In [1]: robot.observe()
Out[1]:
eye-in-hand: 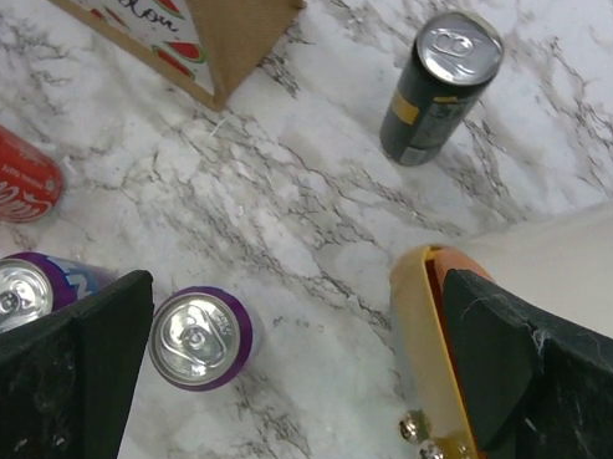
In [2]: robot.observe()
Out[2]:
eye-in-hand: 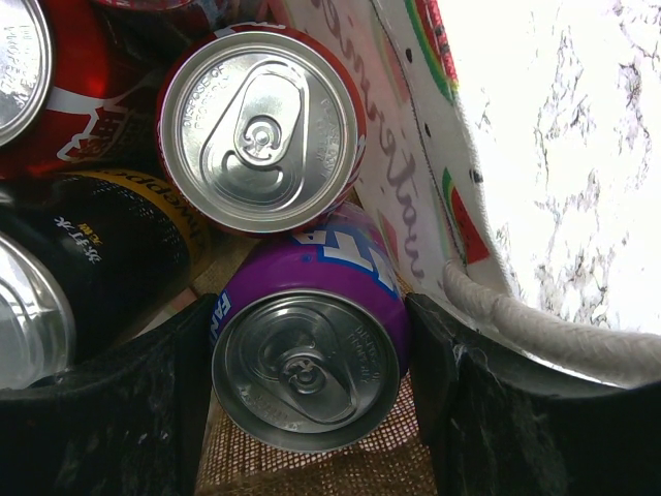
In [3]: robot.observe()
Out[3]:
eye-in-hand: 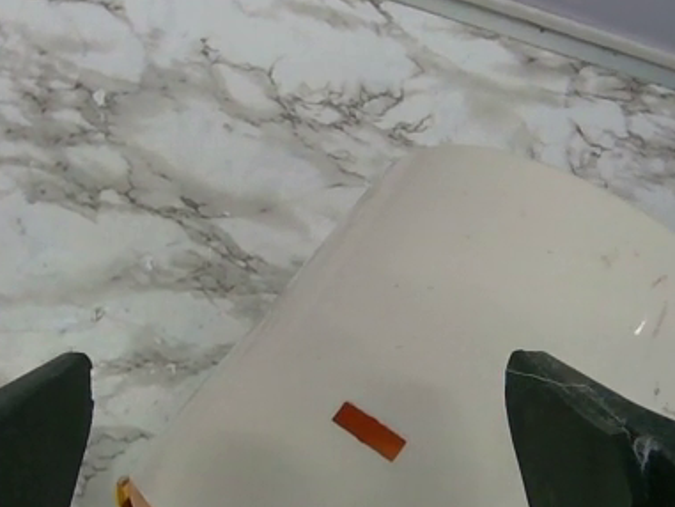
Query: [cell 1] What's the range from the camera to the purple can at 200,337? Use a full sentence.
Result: From the lens, the purple can at 200,337 is about 29.7 cm away.
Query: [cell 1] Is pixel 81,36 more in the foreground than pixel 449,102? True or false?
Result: false
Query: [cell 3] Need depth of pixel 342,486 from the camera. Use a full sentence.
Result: Pixel 342,486 sits 19.0 cm from the camera.
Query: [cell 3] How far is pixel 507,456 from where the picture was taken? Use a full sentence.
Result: Measured from the camera, pixel 507,456 is 19.0 cm away.
